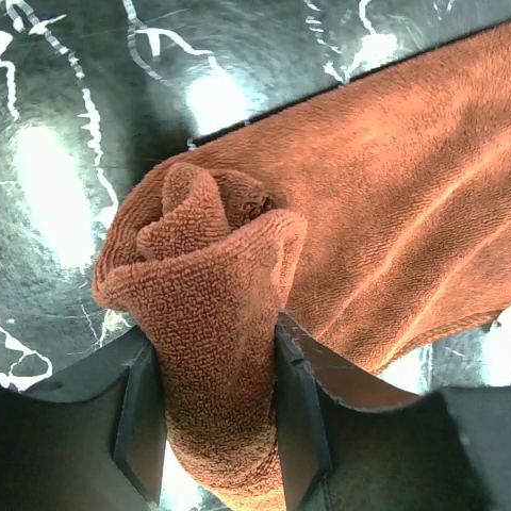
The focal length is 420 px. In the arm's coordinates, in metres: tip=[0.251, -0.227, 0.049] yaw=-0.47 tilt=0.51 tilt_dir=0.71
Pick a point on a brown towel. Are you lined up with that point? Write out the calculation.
Brown towel: at (391, 210)
Going straight down, the gripper lands at: (223, 313)
Gap right in the image ~ 0.079 m
Gap up in the image ~ 0.027 m
Image right, in the arm's axes = (cos(yaw), sin(yaw)) = (cos(-0.47), sin(-0.47)) = (0.892, -0.453)
Image up, in the arm's axes = (-sin(yaw), cos(yaw)) = (0.453, 0.892)
Move = gap right * image right + gap up * image up = 0.079 * (0.892, -0.453) + 0.027 * (0.453, 0.892) = (0.083, -0.012) m
Goal = tip + move = (0.251, -0.227) + (0.083, -0.012) = (0.334, -0.239) m
Length of the move = sqrt(0.083**2 + (-0.012)**2) = 0.084 m
Lined up (within 0.02 m)? 0.084 >= 0.02, so no
